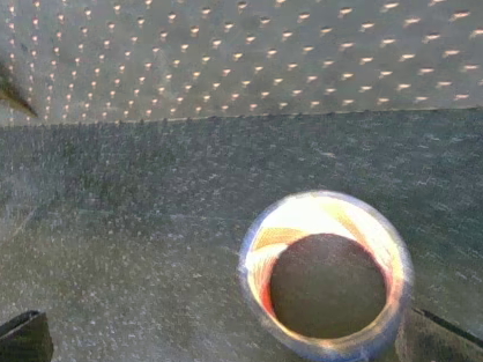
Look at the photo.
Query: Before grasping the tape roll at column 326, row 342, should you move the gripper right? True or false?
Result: True.
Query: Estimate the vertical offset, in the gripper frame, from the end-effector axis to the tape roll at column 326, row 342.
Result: 3.0 inches down.
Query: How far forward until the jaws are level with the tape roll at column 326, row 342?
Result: 2.3 inches.
